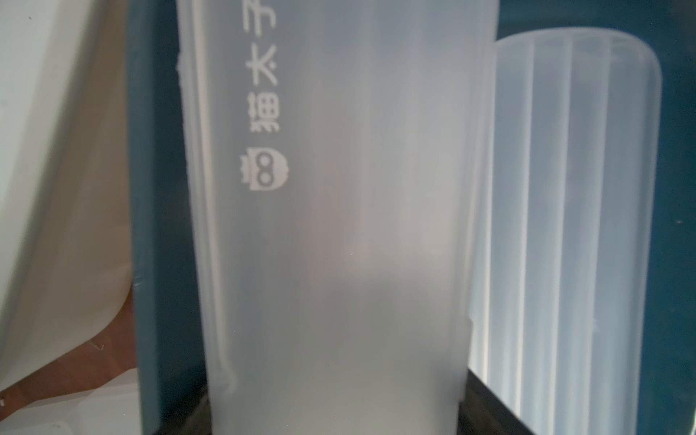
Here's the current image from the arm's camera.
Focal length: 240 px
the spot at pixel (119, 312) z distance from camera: 15 centimeters.
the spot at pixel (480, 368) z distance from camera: 14 centimeters.
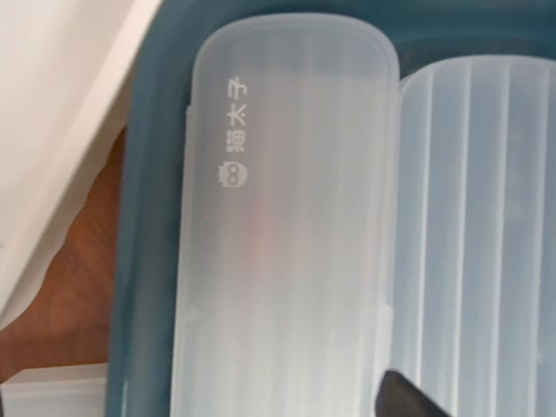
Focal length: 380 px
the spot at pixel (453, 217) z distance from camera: 17 centimeters.
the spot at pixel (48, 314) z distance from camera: 19 centimeters.
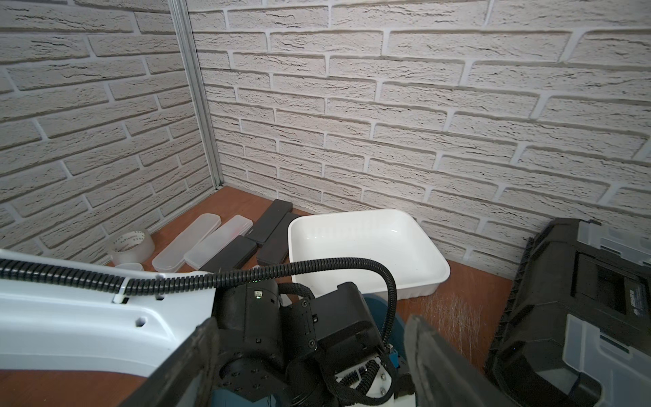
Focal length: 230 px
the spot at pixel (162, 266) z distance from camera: 58 centimeters.
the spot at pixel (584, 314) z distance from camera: 31 centimeters.
